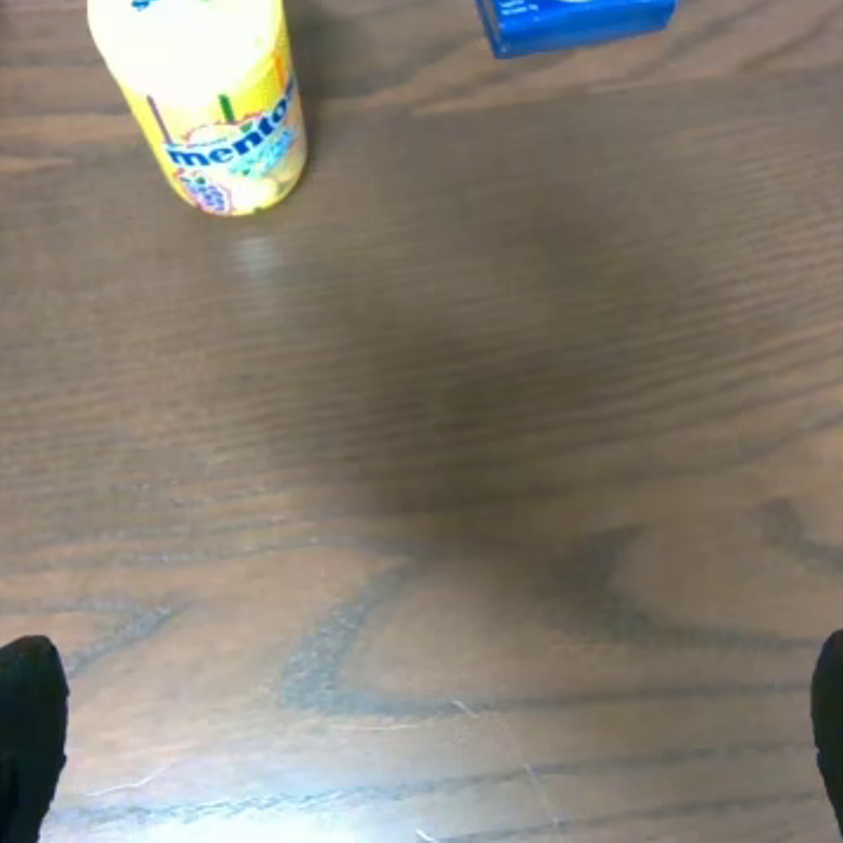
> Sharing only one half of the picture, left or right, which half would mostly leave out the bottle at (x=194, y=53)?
Right
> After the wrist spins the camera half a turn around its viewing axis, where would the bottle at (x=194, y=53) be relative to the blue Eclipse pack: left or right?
Right
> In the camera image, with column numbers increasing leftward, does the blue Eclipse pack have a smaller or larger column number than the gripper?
Smaller
